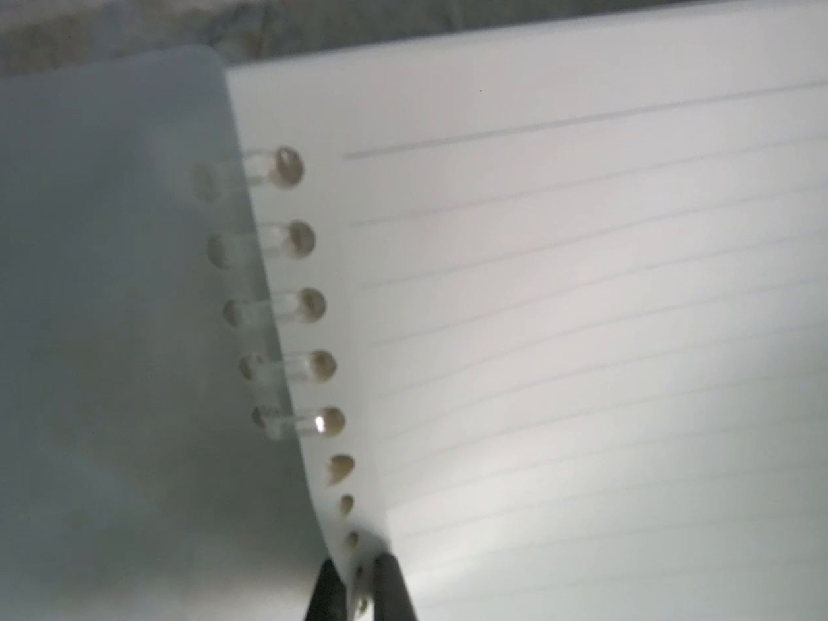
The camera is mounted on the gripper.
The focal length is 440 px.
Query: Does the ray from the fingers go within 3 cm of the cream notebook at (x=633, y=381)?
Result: no
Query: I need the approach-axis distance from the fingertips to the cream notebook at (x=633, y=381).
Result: 12 mm
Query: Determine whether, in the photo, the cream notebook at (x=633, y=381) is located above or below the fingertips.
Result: above
